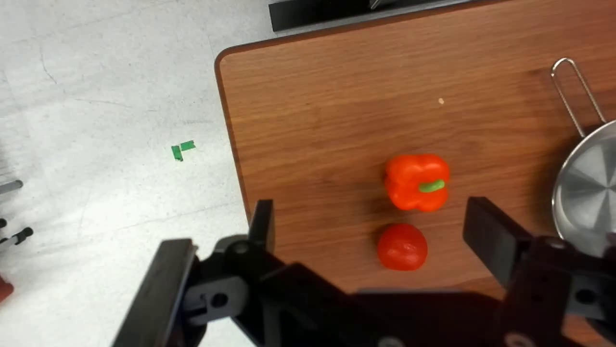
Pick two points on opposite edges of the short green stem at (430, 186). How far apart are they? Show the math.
Physical span ~ 1.9 cm
Endpoints: (418, 189), (444, 183)
Span in pixels = sqrt((444 - 418)**2 + (189 - 183)**2) = 27 px
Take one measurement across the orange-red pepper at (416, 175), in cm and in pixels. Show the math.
Physical span ~ 4.0 cm
Endpoints: (415, 207), (418, 155)
Span in pixels = sqrt((418 - 415)**2 + (207 - 155)**2) = 52 px
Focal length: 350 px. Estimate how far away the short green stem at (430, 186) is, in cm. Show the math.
Depth = focal length * physical span / span in pixels = 350 * 1.9 / 27 = 24.6 cm
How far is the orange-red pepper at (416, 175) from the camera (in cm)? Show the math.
Depth = focal length * physical span / span in pixels = 350 * 4.0 / 52 = 26.9 cm
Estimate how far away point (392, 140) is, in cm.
31.8
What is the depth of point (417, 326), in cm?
8.3
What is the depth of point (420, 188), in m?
0.261
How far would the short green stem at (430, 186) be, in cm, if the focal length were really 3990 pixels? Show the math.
Depth = focal length * physical span / span in pixels = 3990 * 1.9 / 27 = 280.8 cm
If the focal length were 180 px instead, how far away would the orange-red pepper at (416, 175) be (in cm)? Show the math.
Depth = focal length * physical span / span in pixels = 180 * 4.0 / 52 = 13.8 cm
